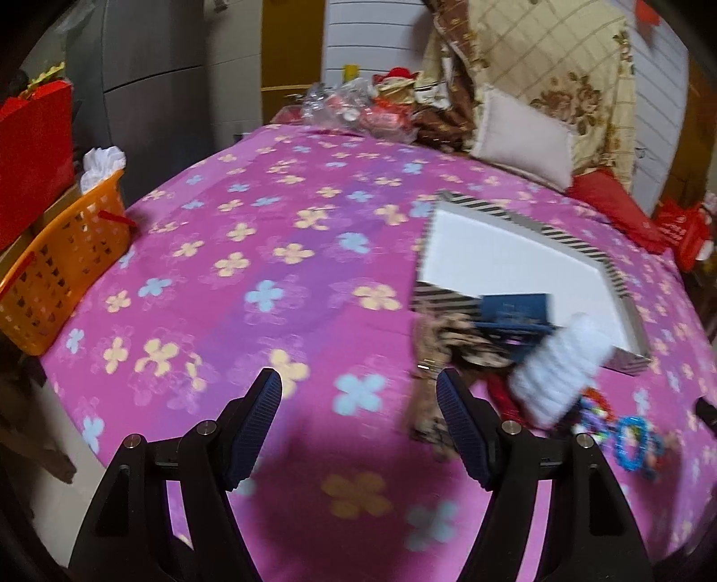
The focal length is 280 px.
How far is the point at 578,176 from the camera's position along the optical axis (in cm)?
70.7

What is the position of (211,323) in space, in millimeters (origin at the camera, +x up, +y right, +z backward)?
(-21, -140, -235)

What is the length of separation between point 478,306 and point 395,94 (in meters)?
1.00

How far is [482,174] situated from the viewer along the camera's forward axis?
22.66 inches

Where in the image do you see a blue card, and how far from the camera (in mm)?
[516,309], 182 mm

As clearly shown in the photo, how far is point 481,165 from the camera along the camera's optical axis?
24.97 inches

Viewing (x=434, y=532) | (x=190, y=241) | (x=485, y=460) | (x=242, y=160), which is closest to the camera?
(x=485, y=460)

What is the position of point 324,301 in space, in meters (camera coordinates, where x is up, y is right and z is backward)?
(-0.001, -0.033, -0.263)

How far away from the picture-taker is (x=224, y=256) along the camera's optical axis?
30.2 cm

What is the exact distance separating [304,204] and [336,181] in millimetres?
109

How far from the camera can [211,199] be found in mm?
405

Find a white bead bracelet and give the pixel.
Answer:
[555, 367]

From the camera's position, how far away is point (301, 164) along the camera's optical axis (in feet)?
1.67

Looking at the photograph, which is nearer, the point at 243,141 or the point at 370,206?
the point at 370,206

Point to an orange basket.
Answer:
[58,264]

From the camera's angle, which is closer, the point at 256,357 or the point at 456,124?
the point at 256,357

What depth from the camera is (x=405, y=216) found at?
15.09 inches

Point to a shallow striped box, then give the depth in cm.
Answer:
[516,255], 34.2 cm

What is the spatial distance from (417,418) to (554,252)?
1.221 feet

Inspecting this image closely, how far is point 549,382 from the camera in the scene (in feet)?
0.49

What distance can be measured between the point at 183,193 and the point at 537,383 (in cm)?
60.3
